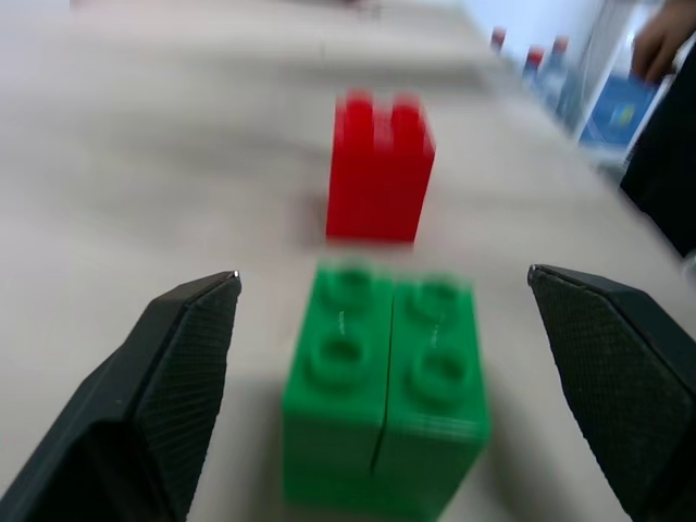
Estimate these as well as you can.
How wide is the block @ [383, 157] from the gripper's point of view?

Around 3.1 centimetres.

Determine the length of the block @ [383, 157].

Around 4.6 centimetres.

